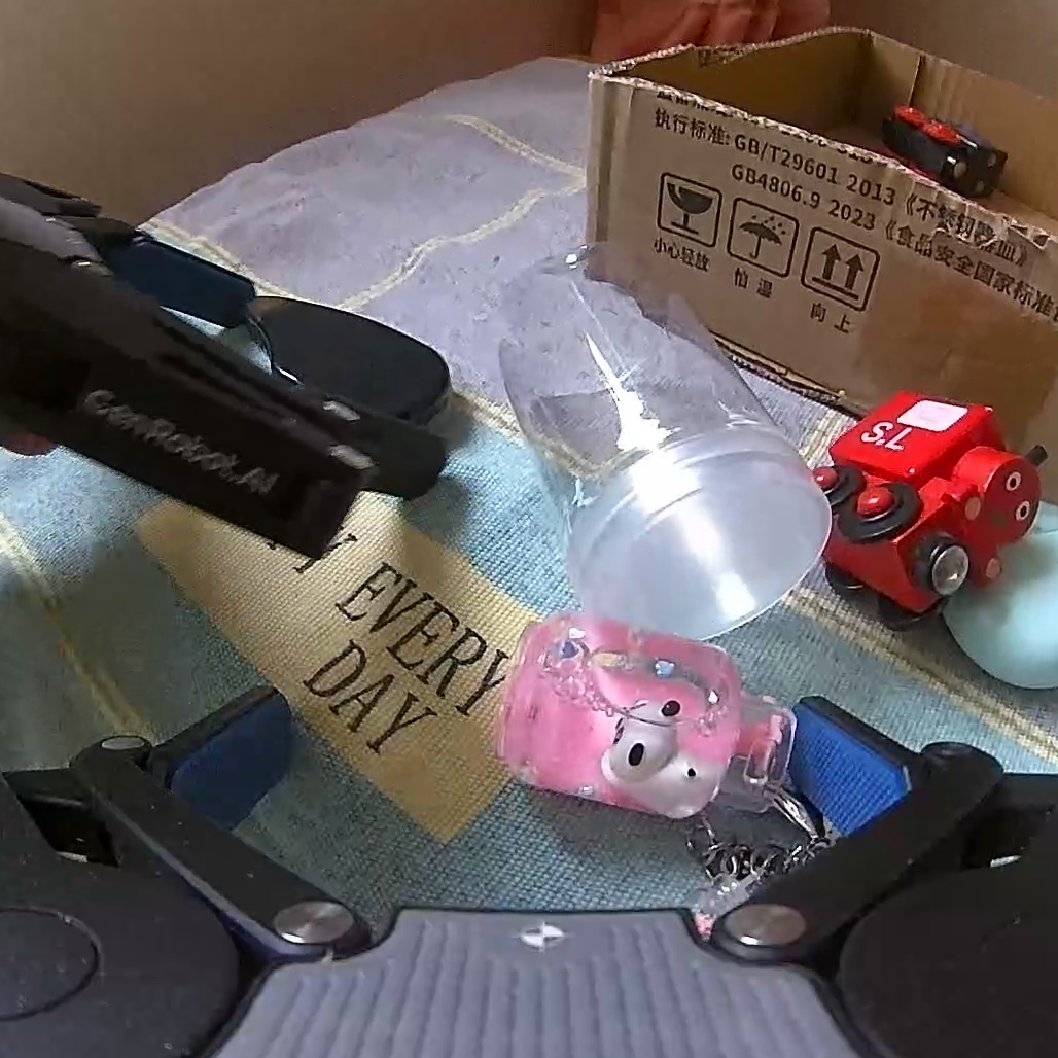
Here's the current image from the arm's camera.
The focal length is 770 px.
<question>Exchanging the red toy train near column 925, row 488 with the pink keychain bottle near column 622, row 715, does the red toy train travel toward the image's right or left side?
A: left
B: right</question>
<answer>A</answer>
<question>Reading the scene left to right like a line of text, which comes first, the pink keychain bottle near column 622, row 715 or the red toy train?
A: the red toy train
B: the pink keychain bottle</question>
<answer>B</answer>
